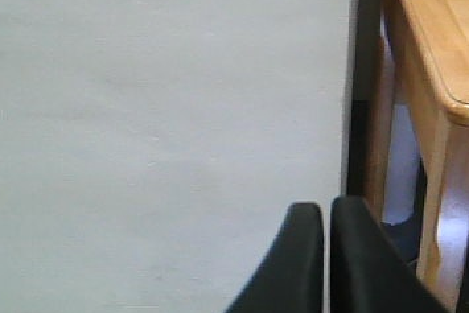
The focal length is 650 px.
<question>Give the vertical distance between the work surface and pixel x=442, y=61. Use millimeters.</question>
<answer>0</answer>
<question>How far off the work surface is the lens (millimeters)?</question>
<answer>291</answer>
